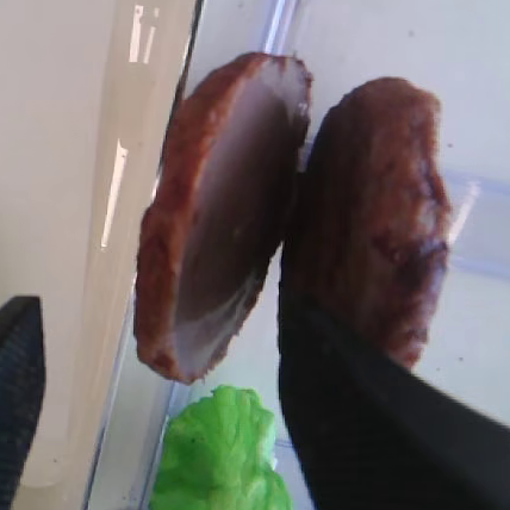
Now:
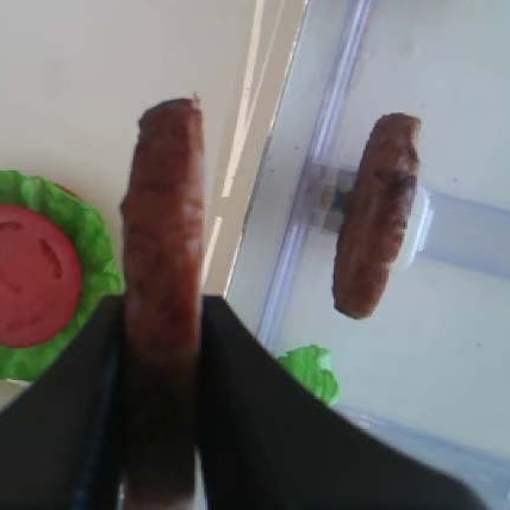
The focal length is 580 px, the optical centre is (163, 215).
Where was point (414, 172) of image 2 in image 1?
[443, 234]
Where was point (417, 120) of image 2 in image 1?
[435, 105]
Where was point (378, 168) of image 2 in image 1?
[379, 232]
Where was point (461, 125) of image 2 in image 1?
[467, 67]
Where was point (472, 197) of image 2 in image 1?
[473, 174]
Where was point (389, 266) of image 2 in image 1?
hidden
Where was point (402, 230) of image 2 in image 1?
[420, 346]
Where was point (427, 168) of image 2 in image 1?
hidden
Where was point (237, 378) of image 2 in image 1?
on the gripper
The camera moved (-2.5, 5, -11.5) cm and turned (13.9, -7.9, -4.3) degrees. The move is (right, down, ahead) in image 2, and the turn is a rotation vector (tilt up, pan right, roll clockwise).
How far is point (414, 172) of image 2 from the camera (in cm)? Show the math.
Match in image 1: (443, 234)
Lens distortion: small
Without the rotation = (443, 234) rotated by (-13.9, 7.9, 4.3) degrees = (557, 414)
Shift in y = 414 - 172 = 242 px
Pixels from centre = 414 - 215 = 199 px
Depth = (focal length * move down - pixels from centre * move ahead) / shift = (580 * 5 - 199 * (-11.5)) / 242 = (2900 - (-2288.5)) / 242 = 5188.5 / 242 = 21.4 cm
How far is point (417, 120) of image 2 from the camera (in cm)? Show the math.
Match in image 1: (435, 105)
Lens distortion: small
Without the rotation = (435, 105) rotated by (-13.9, 7.9, 4.3) degrees = (539, 269)
Shift in y = 269 - 120 = 149 px
Pixels from centre = 269 - 215 = 54 px
Depth = (focal length * move down - pixels from centre * move ahead) / shift = (580 * 5 - 54 * (-11.5)) / 149 = (2900 - (-621)) / 149 = 3521 / 149 = 23.6 cm
